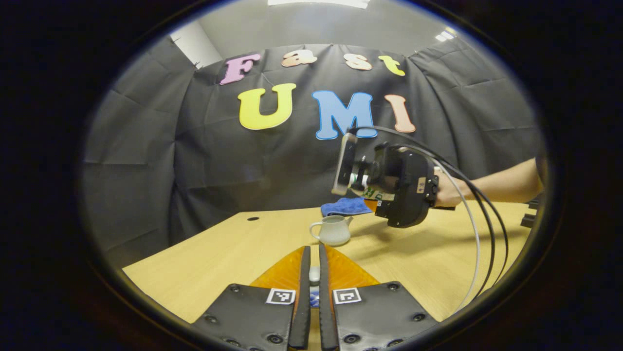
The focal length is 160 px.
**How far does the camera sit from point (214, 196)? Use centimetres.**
74.1 cm.

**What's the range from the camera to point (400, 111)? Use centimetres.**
Point (400, 111) sits about 79.3 cm away.

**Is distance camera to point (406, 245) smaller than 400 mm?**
yes

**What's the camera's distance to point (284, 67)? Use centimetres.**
It's about 73.4 cm away.

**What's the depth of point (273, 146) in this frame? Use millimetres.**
About 755 mm.

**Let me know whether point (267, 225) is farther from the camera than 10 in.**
yes

